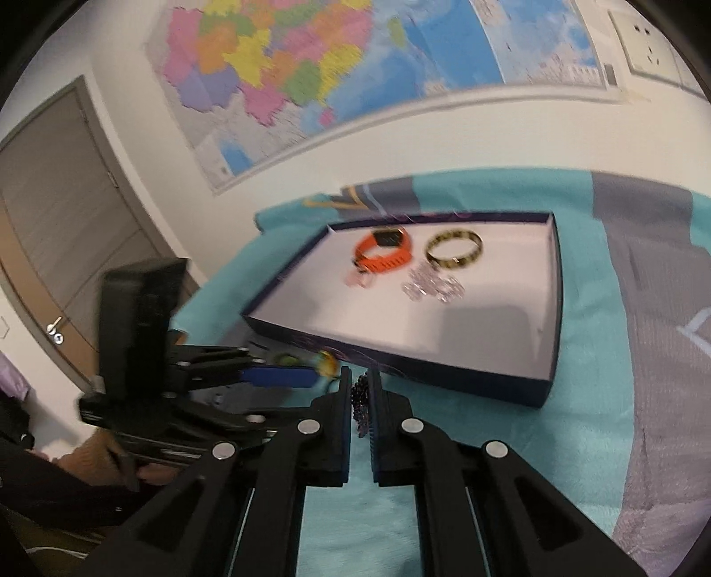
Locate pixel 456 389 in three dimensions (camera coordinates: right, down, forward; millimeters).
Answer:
(63, 52, 159)

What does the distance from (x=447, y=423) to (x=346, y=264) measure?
0.23m

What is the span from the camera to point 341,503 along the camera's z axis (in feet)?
0.44

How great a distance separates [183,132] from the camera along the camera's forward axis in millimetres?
553

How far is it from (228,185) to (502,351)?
29.42 inches

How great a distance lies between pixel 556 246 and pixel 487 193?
0.16 metres

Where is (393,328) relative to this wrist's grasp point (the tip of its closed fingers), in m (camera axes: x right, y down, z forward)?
(0.029, -0.019, 0.096)

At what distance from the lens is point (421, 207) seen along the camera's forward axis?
38.1 cm

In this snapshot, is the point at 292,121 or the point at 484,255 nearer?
the point at 484,255

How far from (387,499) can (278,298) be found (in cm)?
25.5

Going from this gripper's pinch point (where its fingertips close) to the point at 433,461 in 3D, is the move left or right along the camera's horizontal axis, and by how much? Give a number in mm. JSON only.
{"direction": "right", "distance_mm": 19}

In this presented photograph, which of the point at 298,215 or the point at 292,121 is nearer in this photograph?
the point at 292,121

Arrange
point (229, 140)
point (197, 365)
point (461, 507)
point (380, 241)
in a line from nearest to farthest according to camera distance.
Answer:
1. point (461, 507)
2. point (197, 365)
3. point (380, 241)
4. point (229, 140)

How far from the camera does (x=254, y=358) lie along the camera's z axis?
20.7 centimetres

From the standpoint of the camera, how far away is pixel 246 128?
0.45m

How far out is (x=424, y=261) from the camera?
273 millimetres

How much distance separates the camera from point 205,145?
1.817 ft

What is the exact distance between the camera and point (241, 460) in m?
0.06

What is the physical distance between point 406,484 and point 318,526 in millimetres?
110

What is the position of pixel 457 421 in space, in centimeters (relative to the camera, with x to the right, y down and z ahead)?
(6.1, 6.9, 14.7)

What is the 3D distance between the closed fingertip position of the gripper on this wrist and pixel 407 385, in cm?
6.4

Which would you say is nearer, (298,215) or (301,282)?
(301,282)

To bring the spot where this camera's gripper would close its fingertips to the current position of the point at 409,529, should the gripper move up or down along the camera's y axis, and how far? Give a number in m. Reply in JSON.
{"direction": "down", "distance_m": 0.084}

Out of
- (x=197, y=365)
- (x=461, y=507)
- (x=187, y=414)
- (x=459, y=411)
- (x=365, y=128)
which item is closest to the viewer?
(x=461, y=507)

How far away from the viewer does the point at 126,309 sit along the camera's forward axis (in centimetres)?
9.7

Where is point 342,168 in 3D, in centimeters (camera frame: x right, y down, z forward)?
(-2.4, -24.0, 43.0)

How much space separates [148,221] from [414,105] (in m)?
1.41
